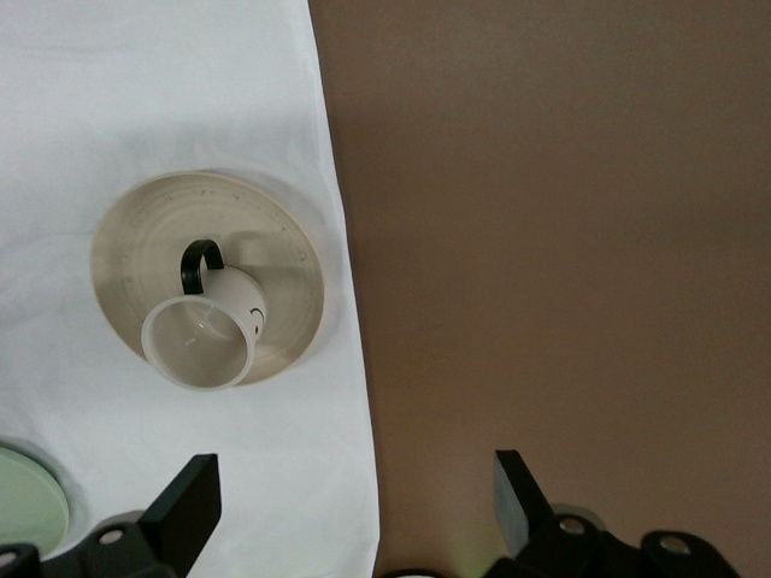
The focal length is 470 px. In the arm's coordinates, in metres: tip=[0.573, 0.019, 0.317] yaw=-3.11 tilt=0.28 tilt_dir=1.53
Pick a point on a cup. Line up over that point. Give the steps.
Cup: pixel (201, 334)
Spot straight below the gripper: (379, 228)
Offset right in the image ≈ -0.189 m
Offset up in the image ≈ -0.109 m
Image right, in the arm's axes = (cos(yaw), sin(yaw)) = (cos(-3.11), sin(-3.11)) = (-1.000, -0.032)
Image up, in the arm's axes = (-sin(yaw), cos(yaw)) = (0.032, -1.000)
Move = offset right · image right + offset up · image up = -0.189 · (-1.000, -0.032) + (-0.109) · (0.032, -1.000) = (0.186, 0.115) m
Target = tip + move = (0.573, 0.019) + (0.186, 0.115) = (0.759, 0.134) m
Distance to move = √(0.186² + 0.115²) = 0.219 m
Lined up to begin with (within 0.02 m)? 0.219 ≥ 0.02, so no
